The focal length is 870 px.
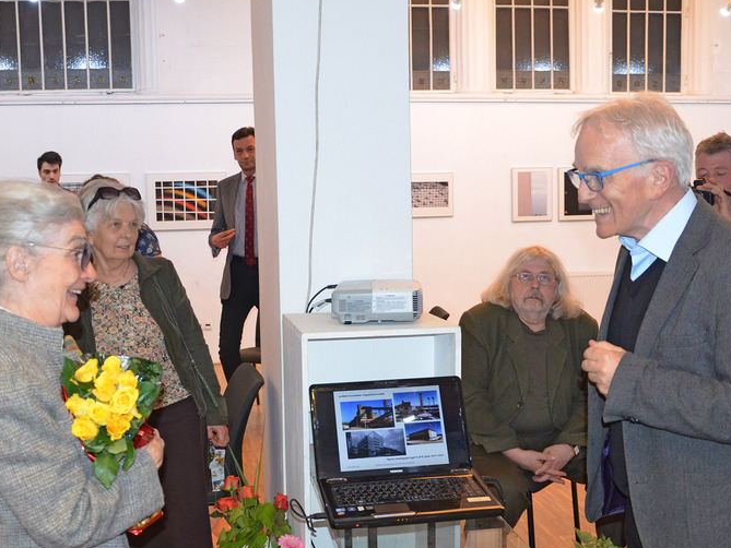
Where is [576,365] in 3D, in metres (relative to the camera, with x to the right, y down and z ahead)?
(0.90, 0.39, 3.76)

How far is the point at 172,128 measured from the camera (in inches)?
348

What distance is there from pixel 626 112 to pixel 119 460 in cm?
131

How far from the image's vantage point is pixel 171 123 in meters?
8.85

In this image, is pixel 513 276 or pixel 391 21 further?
pixel 513 276

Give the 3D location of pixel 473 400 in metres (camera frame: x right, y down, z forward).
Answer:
(0.46, 0.53, 3.68)

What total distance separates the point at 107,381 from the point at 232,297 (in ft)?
14.2

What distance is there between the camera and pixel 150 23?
887 centimetres

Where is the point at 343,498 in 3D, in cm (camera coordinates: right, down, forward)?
(-6, 61, 233)

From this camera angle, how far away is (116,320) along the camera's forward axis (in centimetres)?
307

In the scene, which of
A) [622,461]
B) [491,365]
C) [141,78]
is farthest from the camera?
[141,78]

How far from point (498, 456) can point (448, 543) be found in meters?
1.46

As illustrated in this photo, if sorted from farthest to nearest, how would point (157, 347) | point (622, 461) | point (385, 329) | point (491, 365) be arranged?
point (491, 365)
point (157, 347)
point (385, 329)
point (622, 461)

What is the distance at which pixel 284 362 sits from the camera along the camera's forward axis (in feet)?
9.50

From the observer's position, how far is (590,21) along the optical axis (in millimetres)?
9761

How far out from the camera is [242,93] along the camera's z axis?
29.5 feet

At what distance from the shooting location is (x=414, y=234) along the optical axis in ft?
30.4

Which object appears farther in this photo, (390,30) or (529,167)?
(529,167)

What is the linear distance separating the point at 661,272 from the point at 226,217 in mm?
4479

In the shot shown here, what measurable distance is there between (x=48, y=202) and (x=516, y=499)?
2.32 metres

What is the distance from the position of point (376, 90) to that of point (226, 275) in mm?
3319

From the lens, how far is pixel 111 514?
1.67 metres

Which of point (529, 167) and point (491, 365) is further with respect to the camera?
point (529, 167)
